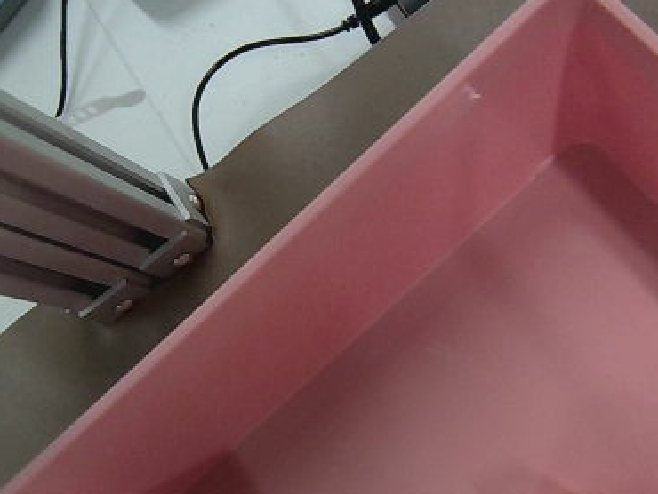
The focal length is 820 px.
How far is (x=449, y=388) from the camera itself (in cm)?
32.1

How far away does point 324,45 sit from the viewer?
0.494 meters

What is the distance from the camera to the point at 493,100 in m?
0.258

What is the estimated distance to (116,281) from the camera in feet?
1.156

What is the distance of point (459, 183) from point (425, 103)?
0.181 ft

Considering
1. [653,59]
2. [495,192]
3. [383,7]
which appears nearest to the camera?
[653,59]

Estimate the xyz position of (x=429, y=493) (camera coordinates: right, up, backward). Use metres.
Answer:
(0.039, -0.096, -0.314)

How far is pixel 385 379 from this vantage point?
330mm

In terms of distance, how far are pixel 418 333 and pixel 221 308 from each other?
10.5 cm

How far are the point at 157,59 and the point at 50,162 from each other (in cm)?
28.1

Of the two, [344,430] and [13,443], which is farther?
[13,443]

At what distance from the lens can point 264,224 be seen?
0.364 meters

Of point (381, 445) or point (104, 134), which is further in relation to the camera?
point (104, 134)

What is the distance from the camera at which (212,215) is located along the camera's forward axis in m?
0.371

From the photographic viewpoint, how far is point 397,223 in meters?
0.281

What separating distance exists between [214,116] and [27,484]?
0.297m

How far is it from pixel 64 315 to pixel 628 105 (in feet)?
0.859

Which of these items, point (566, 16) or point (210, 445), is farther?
point (210, 445)

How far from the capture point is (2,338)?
39.7 cm

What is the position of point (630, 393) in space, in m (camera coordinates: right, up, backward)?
(0.112, -0.055, -0.297)

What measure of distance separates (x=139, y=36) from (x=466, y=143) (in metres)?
0.339

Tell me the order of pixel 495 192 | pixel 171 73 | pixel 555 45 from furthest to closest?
pixel 171 73, pixel 495 192, pixel 555 45

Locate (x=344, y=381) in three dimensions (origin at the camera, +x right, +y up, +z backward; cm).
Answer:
(0.6, -5.5, -33.7)
